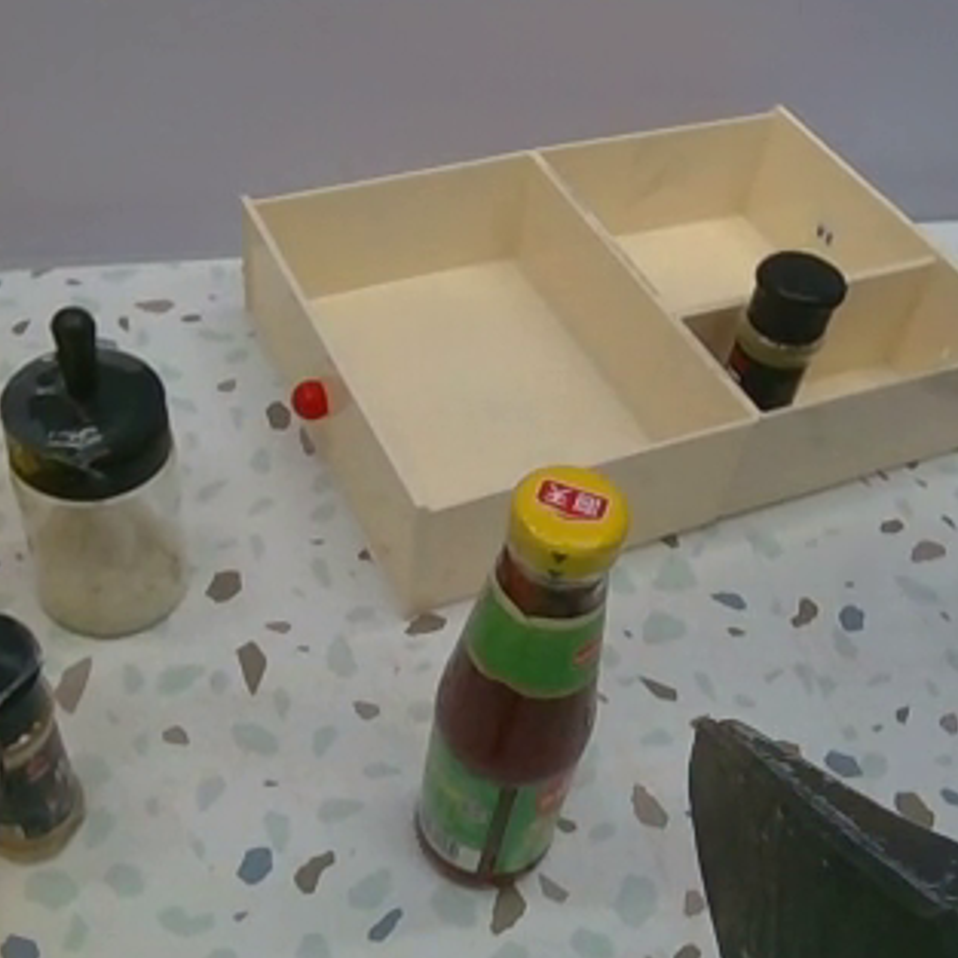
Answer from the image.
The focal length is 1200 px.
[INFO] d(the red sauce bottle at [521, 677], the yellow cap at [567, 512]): 59 mm
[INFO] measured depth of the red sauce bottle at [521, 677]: 353 mm
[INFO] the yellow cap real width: 31 mm
